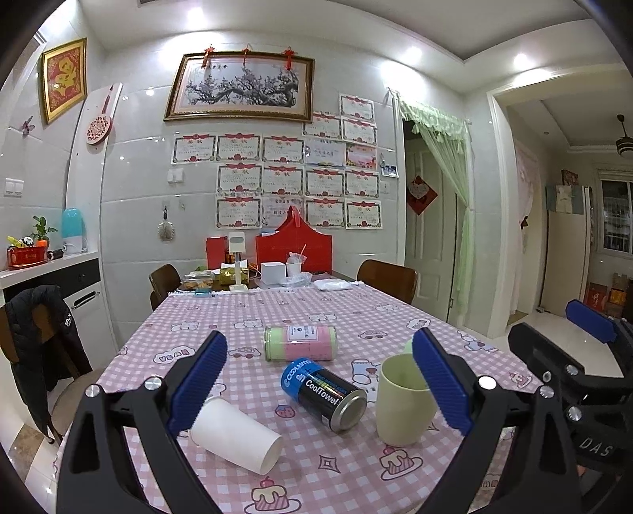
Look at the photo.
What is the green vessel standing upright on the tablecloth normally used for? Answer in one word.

Drinking

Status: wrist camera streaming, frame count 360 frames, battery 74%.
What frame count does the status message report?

The status message reports a frame count of 360 frames.

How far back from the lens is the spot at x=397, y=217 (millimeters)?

1742 millimeters

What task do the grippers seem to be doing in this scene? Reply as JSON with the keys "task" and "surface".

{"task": "handling or tidying drink containers", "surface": "table"}

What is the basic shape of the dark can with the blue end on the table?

A cylinder

